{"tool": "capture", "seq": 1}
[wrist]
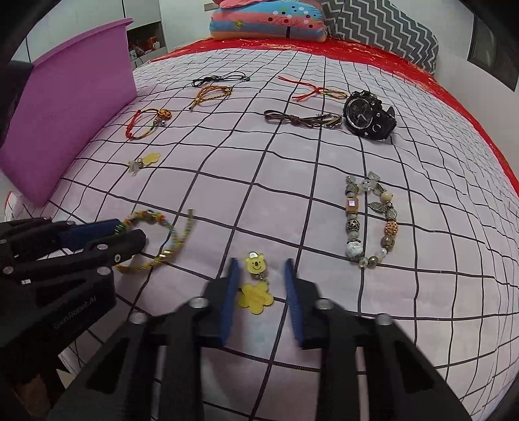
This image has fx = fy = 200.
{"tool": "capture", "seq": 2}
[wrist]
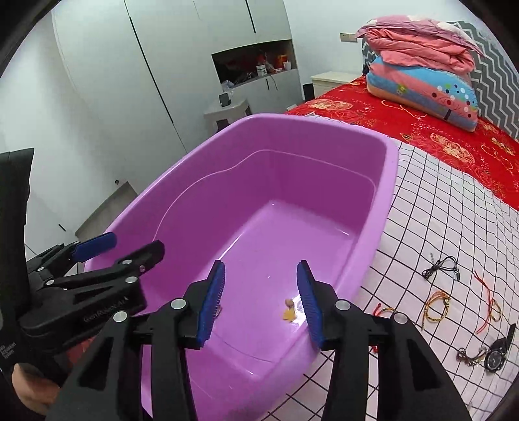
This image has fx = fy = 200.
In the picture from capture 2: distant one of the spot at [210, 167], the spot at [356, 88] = spot at [356, 88]
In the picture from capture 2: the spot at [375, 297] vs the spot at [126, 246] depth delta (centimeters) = 4
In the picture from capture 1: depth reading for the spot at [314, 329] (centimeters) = 7
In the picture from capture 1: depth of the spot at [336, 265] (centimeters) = 12
